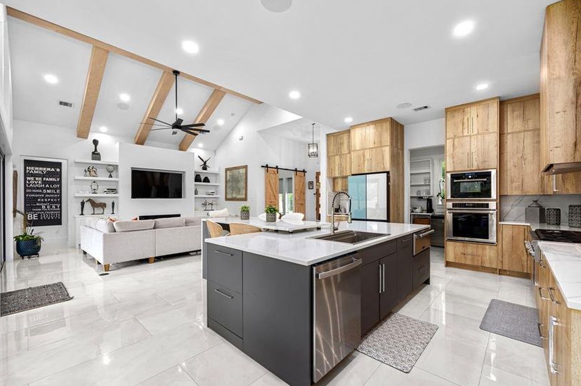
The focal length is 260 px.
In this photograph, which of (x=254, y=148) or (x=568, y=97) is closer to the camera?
(x=568, y=97)

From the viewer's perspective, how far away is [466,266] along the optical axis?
440 centimetres

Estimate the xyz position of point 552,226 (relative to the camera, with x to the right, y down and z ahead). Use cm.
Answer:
(342, 44, 329)

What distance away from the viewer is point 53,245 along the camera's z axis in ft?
22.9

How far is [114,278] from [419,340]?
4.24 meters

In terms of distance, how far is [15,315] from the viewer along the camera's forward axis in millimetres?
2842

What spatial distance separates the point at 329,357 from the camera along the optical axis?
171 centimetres

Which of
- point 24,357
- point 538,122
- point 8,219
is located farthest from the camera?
point 8,219

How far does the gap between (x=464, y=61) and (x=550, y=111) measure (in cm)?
126

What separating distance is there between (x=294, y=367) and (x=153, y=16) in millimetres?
3125

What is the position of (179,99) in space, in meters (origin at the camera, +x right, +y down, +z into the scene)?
(-3.14, -2.66, 7.68)

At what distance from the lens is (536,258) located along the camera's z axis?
217 centimetres

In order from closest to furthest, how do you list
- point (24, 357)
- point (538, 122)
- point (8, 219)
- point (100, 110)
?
1. point (24, 357)
2. point (538, 122)
3. point (8, 219)
4. point (100, 110)

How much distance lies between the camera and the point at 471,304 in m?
2.92

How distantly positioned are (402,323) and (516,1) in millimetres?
3005

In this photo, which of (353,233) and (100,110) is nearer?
(353,233)

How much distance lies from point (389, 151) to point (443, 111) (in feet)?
3.87

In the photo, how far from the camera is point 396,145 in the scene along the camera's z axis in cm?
548

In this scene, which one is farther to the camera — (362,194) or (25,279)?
(362,194)

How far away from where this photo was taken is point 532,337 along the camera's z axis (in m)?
2.20

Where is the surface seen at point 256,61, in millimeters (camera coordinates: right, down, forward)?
(-398, -1600, 3225)

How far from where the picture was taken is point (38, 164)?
22.8 feet

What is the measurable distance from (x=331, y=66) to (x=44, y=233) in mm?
8297
